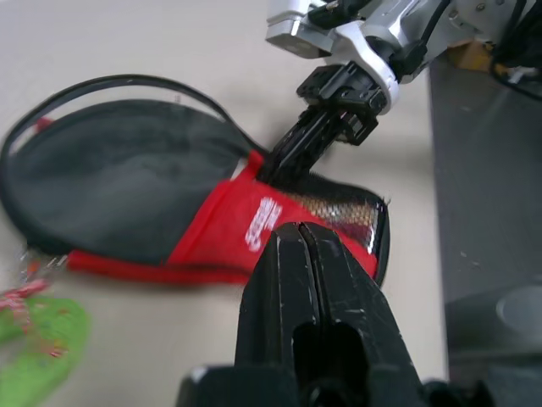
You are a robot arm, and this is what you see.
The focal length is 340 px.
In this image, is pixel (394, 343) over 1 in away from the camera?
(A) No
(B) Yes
B
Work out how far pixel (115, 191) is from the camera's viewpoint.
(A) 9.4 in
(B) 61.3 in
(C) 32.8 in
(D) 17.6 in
A
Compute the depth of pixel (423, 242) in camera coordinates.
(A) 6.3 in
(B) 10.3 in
B
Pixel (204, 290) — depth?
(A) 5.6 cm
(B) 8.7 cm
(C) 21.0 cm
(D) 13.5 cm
C
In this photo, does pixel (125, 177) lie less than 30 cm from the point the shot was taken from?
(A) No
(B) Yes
B
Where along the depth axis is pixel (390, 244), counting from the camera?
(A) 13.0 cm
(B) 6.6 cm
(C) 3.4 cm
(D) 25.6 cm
D
